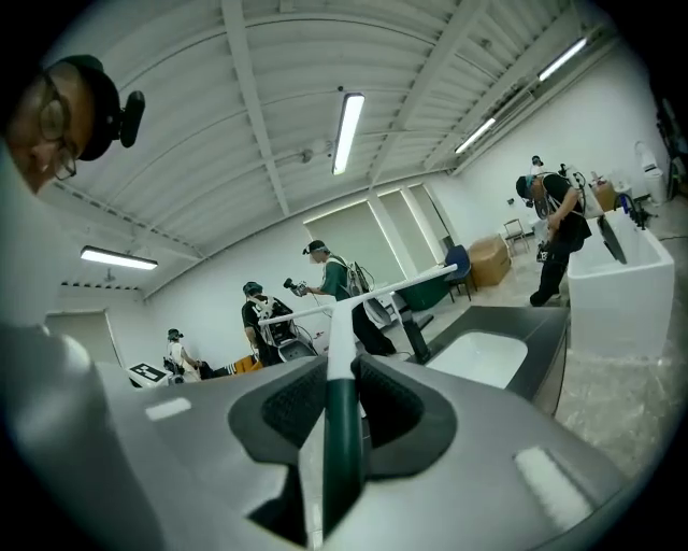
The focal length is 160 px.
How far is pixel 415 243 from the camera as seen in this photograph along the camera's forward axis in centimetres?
370.1

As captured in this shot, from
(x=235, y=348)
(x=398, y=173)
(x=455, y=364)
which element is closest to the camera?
(x=455, y=364)

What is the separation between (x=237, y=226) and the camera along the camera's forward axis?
270.8 centimetres

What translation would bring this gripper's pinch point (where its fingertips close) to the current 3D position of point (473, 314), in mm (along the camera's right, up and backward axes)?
(643, -137, -551)

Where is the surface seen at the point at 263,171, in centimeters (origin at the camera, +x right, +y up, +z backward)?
(-107.5, 141.8, -186.4)

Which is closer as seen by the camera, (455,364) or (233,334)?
(455,364)

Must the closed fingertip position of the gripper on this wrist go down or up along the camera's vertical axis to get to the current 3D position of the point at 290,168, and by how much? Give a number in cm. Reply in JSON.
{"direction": "up", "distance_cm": 162.7}

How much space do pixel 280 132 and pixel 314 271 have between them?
7.614ft

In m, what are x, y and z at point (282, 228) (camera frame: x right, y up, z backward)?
(-1.240, 0.962, -3.133)

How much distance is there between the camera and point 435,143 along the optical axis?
9.103ft

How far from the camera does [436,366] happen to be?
52.1 cm

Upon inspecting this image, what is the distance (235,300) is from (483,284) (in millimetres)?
4564

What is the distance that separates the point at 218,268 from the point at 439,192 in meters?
5.761

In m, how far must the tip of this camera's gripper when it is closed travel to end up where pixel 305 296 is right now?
3.056

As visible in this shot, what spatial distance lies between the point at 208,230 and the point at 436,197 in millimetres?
5318

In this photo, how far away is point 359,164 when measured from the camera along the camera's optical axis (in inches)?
107.11

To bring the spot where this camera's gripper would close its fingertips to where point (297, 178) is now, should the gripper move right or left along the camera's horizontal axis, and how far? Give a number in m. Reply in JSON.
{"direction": "left", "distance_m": 0.732}

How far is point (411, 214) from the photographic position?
12.412ft

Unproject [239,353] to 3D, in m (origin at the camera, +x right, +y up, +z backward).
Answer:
(-2.038, -1.525, -2.701)

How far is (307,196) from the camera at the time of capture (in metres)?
3.003

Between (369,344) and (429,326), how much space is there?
1055 millimetres

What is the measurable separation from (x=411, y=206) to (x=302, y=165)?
2.860 meters

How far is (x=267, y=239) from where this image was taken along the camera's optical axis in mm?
3058

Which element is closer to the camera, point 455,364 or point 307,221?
point 455,364

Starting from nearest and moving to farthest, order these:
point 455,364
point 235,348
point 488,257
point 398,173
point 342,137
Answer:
1. point 455,364
2. point 342,137
3. point 488,257
4. point 235,348
5. point 398,173

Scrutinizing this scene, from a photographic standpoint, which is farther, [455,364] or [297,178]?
[297,178]

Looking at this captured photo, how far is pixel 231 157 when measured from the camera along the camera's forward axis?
1376mm
